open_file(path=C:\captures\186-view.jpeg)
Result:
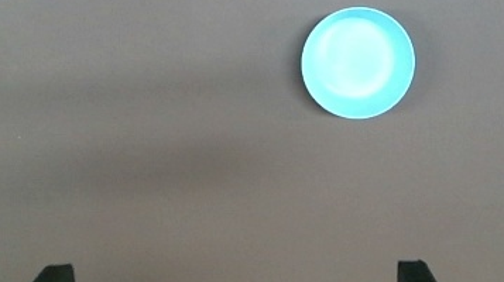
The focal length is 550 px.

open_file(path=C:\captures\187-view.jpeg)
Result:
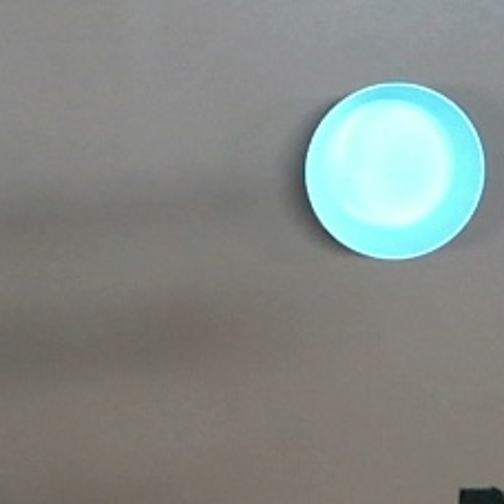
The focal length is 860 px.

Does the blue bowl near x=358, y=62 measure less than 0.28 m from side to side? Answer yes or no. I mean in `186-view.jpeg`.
yes

